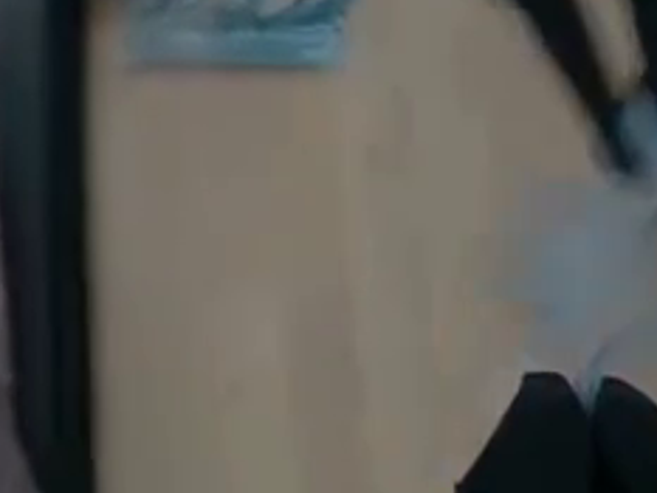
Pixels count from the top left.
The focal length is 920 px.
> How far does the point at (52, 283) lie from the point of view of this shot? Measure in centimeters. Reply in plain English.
It's 57.9 centimeters away.
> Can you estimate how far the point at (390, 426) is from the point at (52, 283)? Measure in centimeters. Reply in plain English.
Somewhere around 22.8 centimeters.
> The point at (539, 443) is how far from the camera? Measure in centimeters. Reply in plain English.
I'd estimate 8.1 centimeters.
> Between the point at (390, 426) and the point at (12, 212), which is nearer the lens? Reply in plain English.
That would be the point at (390, 426).
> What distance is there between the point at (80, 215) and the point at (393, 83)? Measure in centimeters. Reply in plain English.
Close to 21.2 centimeters.
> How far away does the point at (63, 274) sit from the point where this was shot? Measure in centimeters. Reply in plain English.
58.0 centimeters, roughly.
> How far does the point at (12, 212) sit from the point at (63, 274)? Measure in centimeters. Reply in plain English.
Approximately 96.4 centimeters.
